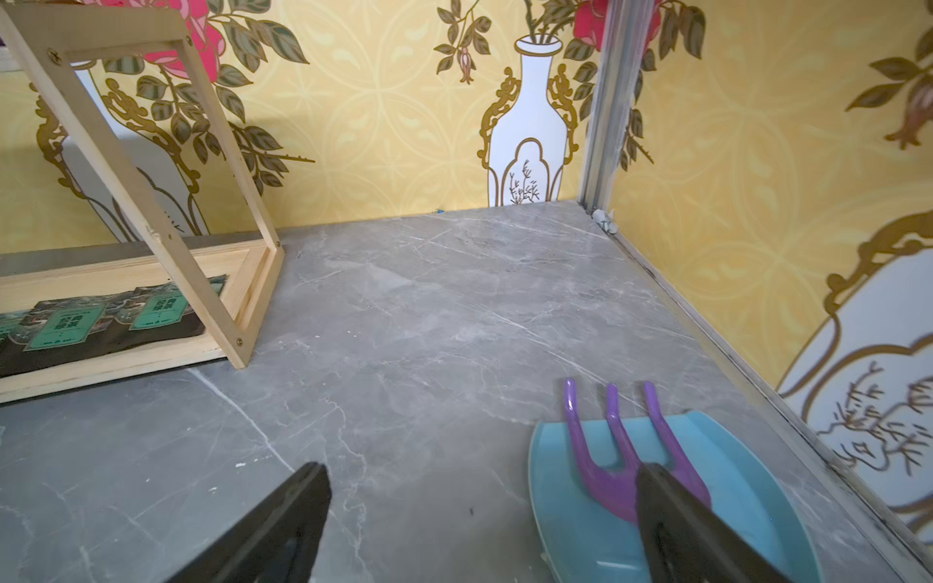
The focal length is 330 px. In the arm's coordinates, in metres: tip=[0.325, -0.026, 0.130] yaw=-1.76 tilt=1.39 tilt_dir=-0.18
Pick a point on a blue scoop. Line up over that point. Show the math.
Blue scoop: pixel (706, 454)
Where the gripper would land: below the picture
Error right in the picture ≈ 0.148 m
Error up in the picture ≈ 0.068 m
Picture right, in the arm's axes = (cos(yaw), sin(yaw)) = (cos(-1.76), sin(-1.76)) = (-0.188, -0.982)
Picture up, in the arm's axes = (-sin(yaw), cos(yaw)) = (0.982, -0.188)
Move = error right × picture right + error up × picture up = 0.148 × (-0.188, -0.982) + 0.068 × (0.982, -0.188) = (0.039, -0.158) m
Target = tip + move = (0.325, -0.026) + (0.039, -0.158) = (0.364, -0.184) m
Distance to move = √(0.039² + (-0.158)²) = 0.163 m
Lined up to begin with (within 0.02 m)? 0.163 ≥ 0.02, so no
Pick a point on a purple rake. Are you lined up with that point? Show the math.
Purple rake: pixel (608, 487)
Where the gripper would land: below the picture
Error right in the picture ≈ 0.076 m
Error up in the picture ≈ 0.046 m
Picture right, in the arm's axes = (cos(yaw), sin(yaw)) = (cos(-1.76), sin(-1.76)) = (-0.188, -0.982)
Picture up, in the arm's axes = (-sin(yaw), cos(yaw)) = (0.982, -0.188)
Move = error right × picture right + error up × picture up = 0.076 × (-0.188, -0.982) + 0.046 × (0.982, -0.188) = (0.031, -0.083) m
Target = tip + move = (0.325, -0.026) + (0.031, -0.083) = (0.356, -0.109) m
Distance to move = √(0.031² + (-0.083)²) = 0.089 m
Lined up (within 0.02 m)? 0.089 ≥ 0.02, so no
